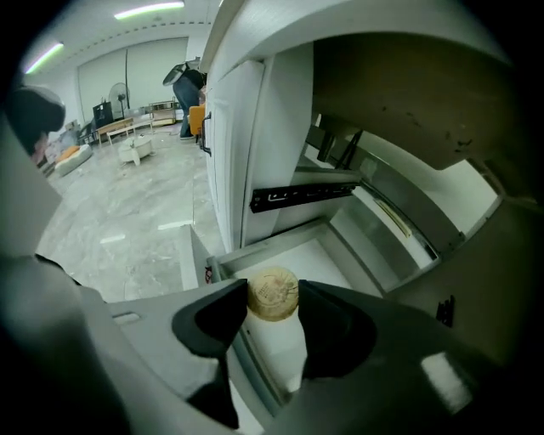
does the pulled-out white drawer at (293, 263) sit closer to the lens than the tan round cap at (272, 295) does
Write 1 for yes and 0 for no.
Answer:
0
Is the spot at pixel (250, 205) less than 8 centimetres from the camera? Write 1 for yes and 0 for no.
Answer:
0
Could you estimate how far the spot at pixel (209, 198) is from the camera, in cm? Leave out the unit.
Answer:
85.7
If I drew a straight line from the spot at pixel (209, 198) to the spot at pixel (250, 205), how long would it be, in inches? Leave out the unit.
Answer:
32.9
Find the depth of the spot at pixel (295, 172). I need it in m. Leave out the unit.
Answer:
0.143
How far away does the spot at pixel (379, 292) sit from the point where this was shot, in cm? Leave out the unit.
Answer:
15.5
